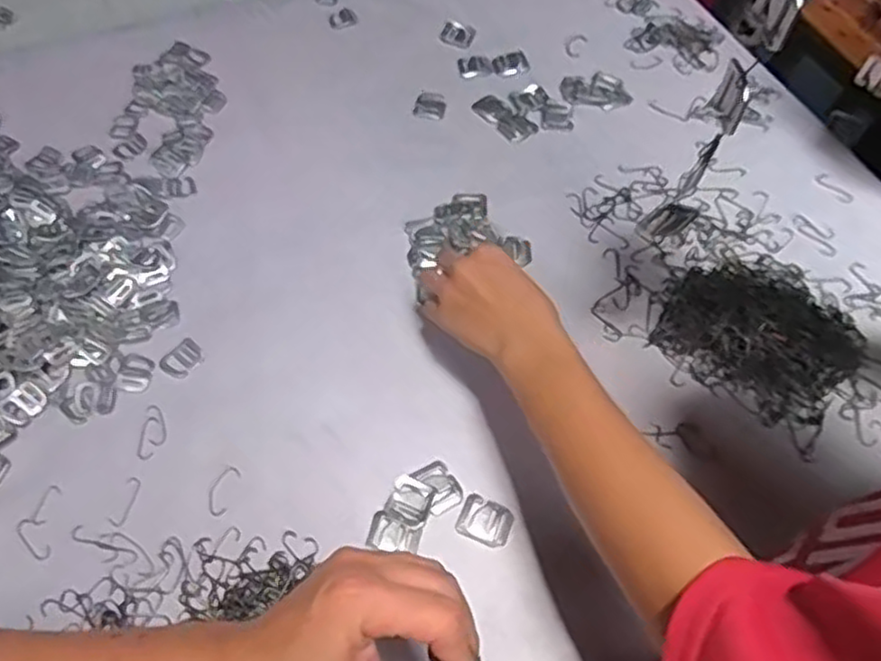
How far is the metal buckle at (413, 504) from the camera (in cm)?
50.2
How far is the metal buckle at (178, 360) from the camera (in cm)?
57.1
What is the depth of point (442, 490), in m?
0.51
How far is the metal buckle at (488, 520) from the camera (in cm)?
49.6
